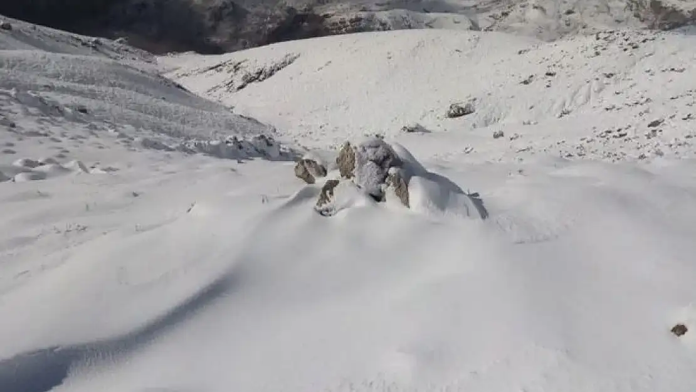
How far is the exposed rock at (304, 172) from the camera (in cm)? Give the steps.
Endpoints: (297, 161), (311, 184)
True size: about 40.8 cm
Size in pixels = sqrt((311 - 297)^2 + (184 - 161)^2) = 27 px
Focal length: about 530 px
Depth = focal length * true size / size in pixels = 530 * 40.8 / 27 = 800.9 cm
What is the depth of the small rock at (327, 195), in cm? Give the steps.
Endpoints: (333, 179), (320, 207)
True size: about 38.4 cm
Size in pixels = sqrt((333 - 320)^2 + (207 - 179)^2) = 31 px
Depth = focal length * true size / size in pixels = 530 * 38.4 / 31 = 656.5 cm
